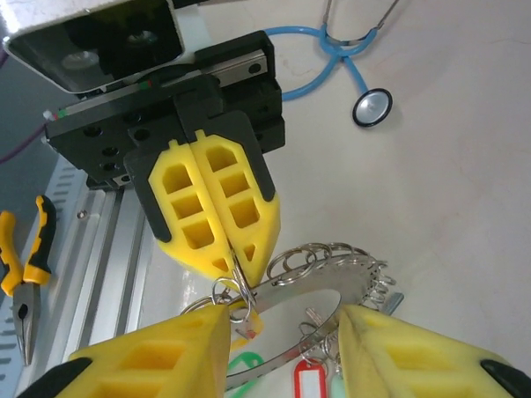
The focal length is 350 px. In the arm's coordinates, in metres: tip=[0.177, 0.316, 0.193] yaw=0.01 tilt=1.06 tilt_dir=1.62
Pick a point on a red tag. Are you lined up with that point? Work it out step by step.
Red tag: at (311, 389)
Going straight down, the gripper lands at: (302, 387)
Offset right in the picture ~ 0.006 m
Offset up in the picture ~ -0.001 m
Picture right, in the arm's axes = (cos(yaw), sin(yaw)) = (cos(0.01), sin(0.01)) = (1.000, 0.010)
Picture up, in the arm's axes = (-sin(yaw), cos(yaw)) = (-0.010, 1.000)
Move = offset right * picture right + offset up * picture up = 0.006 * (1.000, 0.010) + (-0.001) * (-0.010, 1.000) = (0.006, -0.001) m
Goal = tip + move = (0.177, 0.316) + (0.006, -0.001) = (0.183, 0.315) m
Distance to move = sqrt(0.006**2 + (-0.001)**2) = 0.006 m
Lined up (within 0.02 m)? 0.006 < 0.02, so yes
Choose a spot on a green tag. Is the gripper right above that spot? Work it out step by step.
Green tag: at (243, 363)
Going straight down, the gripper lands at: (302, 387)
Offset right in the picture ~ -0.043 m
Offset up in the picture ~ 0.015 m
Picture right, in the arm's axes = (cos(yaw), sin(yaw)) = (cos(0.01), sin(0.01)) = (1.000, 0.010)
Picture up, in the arm's axes = (-sin(yaw), cos(yaw)) = (-0.010, 1.000)
Move = offset right * picture right + offset up * picture up = -0.043 * (1.000, 0.010) + 0.015 * (-0.010, 1.000) = (-0.043, 0.015) m
Goal = tip + move = (0.177, 0.316) + (-0.043, 0.015) = (0.134, 0.331) m
Distance to move = sqrt((-0.043)**2 + 0.015**2) = 0.046 m
Lined up (within 0.02 m)? 0.046 >= 0.02, so no
